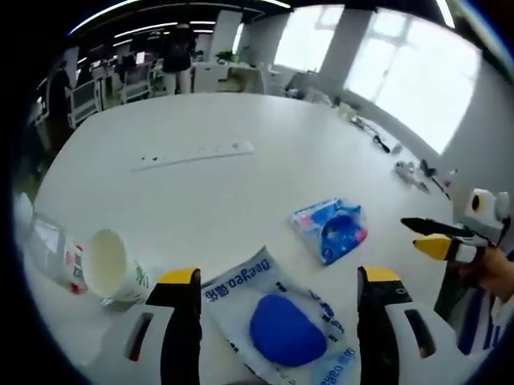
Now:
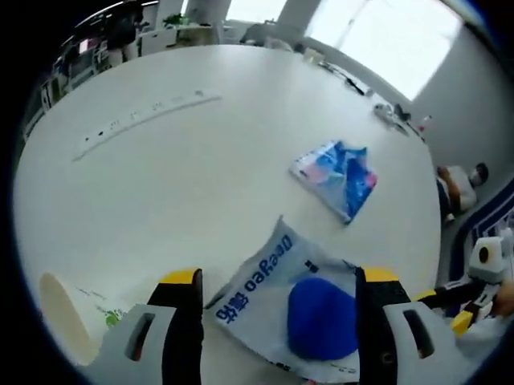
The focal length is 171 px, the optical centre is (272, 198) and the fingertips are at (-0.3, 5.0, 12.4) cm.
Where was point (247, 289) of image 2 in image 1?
[229, 285]
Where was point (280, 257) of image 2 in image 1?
[258, 272]
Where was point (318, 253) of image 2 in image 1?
[288, 279]
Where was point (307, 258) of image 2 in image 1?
[278, 280]
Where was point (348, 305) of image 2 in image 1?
[307, 325]
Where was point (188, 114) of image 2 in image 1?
[223, 163]
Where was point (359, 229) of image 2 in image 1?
[333, 274]
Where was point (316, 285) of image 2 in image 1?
[280, 302]
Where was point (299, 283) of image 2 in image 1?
[267, 296]
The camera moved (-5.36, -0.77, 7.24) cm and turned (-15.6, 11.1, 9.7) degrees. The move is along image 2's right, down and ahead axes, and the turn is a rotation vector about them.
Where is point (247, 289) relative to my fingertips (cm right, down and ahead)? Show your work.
In image 1: (229, 285)
Lens distortion: too large to triangulate
Depth ≈ 11.8 cm
Right of the camera ≈ -2.0 cm
Down from the camera ≈ 7.1 cm
Offset = (right, down, depth) - fingertips = (-2.0, 7.1, 11.8) - (-0.3, 5.0, 12.4) = (-1.7, 2.1, -0.6) cm
Between the fingers? no
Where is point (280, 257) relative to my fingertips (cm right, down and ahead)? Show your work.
In image 1: (258, 272)
Lens distortion: small
With the camera's turn undone = (258, 272) rotated by (15.6, -11.1, -9.7) degrees = (235, 227)
Parallax in x = 235 - 280 = -45 px
Pixels from centre = 235 - 272 = -37 px
Depth = (focal length · move right - pixels from centre · move ahead) / parallax = (171 · (-5.36) - (-37) · 7.24) / (-45) = (-916.56 - (-267.88)) / (-45) = -648.68 / (-45) = 14.4 cm
Right of the camera ≈ 0.7 cm
Down from the camera ≈ 5.2 cm
Offset = (right, down, depth) - fingertips = (0.7, 5.2, 14.4) - (-0.3, 5.0, 12.4) = (1.0, 0.2, 2.0) cm
Between the fingers? no
